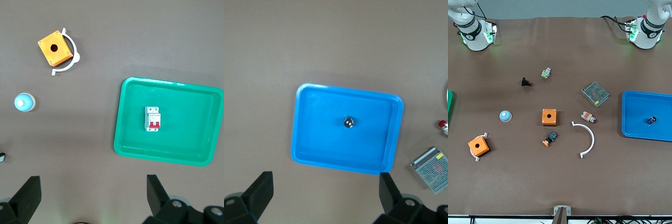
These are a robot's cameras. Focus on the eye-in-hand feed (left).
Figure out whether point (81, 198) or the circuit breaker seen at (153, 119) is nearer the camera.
The circuit breaker seen at (153, 119)
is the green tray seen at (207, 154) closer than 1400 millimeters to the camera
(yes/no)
Yes
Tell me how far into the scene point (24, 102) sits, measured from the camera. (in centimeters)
Around 56.5 centimeters
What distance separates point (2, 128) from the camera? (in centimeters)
Around 61.9 centimeters
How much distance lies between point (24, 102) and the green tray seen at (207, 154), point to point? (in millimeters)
Around 625 millimeters
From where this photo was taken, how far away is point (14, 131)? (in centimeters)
Around 62.0 centimeters
